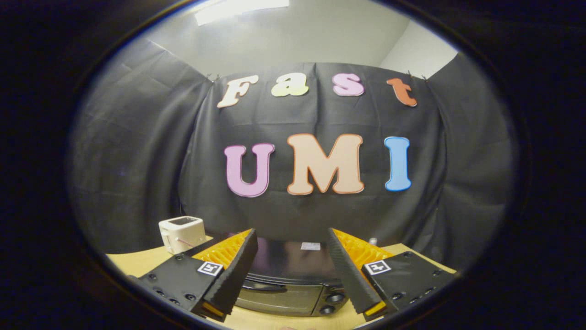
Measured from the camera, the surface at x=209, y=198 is 73.0 cm away.
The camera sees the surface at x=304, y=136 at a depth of 69.9 cm.
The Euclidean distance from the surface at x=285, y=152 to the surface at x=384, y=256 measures 65.7 cm.
